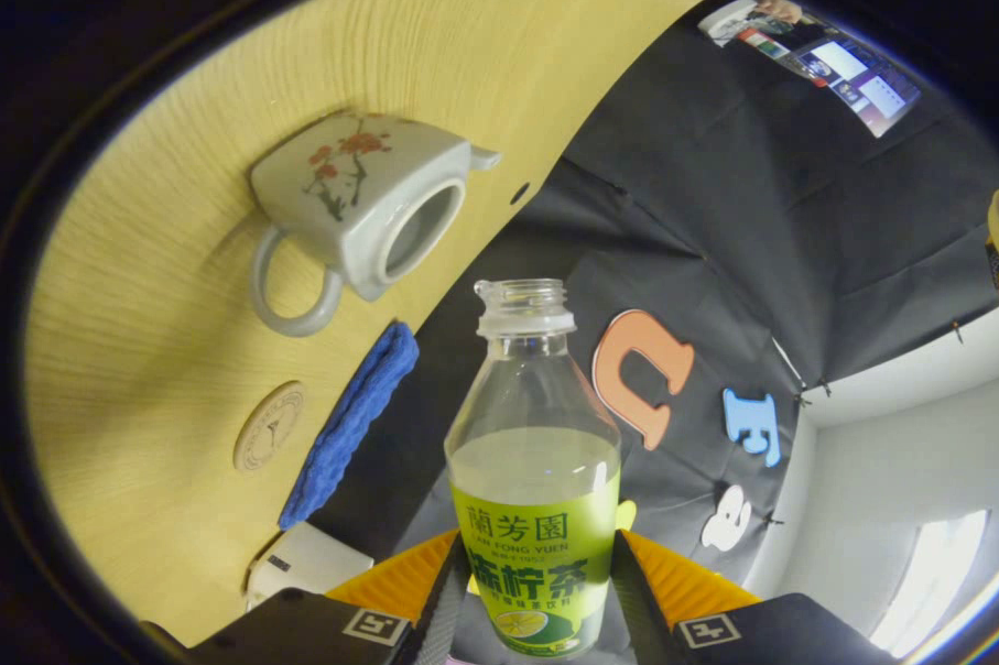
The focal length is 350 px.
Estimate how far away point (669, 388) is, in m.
0.92
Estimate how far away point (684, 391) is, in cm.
94.7
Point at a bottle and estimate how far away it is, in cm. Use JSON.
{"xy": [531, 439], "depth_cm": 10.6}
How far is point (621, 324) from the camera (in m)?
0.87
